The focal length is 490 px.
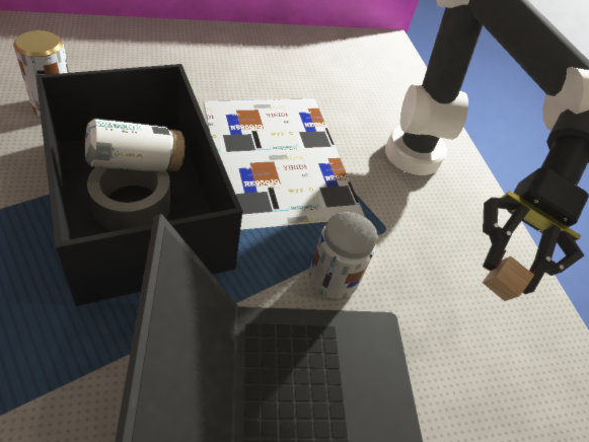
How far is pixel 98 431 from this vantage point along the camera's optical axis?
50.6cm

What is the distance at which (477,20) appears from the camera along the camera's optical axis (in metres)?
0.69

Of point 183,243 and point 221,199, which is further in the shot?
point 221,199

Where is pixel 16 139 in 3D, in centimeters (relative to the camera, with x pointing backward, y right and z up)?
(-74.3, -42.5, 12.5)

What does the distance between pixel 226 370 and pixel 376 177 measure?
0.42 metres

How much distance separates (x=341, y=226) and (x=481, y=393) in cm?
26.6

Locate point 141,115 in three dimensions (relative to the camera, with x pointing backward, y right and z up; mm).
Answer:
(-766, -241, 167)

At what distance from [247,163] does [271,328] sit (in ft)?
0.98

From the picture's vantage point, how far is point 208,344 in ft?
1.65

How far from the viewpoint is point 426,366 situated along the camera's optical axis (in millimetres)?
613

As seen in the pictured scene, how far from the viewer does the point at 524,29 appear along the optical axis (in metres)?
0.62

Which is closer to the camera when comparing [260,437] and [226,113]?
[260,437]

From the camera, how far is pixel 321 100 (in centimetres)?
93.0

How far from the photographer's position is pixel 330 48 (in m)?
1.06

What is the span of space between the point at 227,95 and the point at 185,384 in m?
0.59

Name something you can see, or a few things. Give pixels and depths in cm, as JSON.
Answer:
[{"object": "jar", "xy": [343, 254], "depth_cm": 57.9}, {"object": "cube", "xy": [508, 279], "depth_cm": 49.3}]

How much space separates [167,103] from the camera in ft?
2.52

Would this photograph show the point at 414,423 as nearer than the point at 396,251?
Yes
